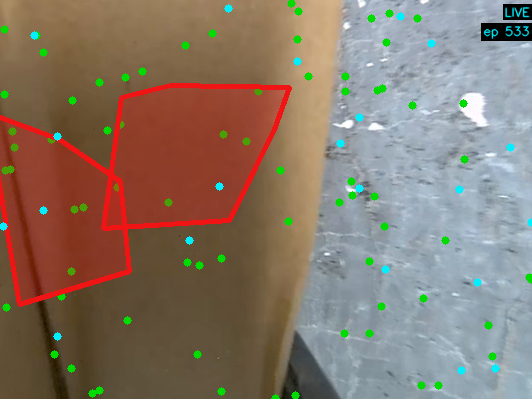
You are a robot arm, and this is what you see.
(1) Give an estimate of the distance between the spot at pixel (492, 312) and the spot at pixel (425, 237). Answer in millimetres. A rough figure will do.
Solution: 35mm.
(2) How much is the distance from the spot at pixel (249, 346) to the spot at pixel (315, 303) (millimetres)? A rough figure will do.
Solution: 204mm.
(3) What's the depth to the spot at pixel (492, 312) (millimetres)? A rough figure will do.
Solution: 236mm.
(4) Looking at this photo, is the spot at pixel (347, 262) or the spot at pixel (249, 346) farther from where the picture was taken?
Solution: The spot at pixel (347, 262).
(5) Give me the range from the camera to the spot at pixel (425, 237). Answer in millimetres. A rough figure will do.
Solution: 238mm.
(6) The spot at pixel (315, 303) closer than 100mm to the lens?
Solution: Nope.
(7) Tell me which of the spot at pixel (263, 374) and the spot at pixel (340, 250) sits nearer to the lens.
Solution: The spot at pixel (263, 374).
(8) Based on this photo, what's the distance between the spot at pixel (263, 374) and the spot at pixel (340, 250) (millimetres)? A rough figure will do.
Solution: 191mm.
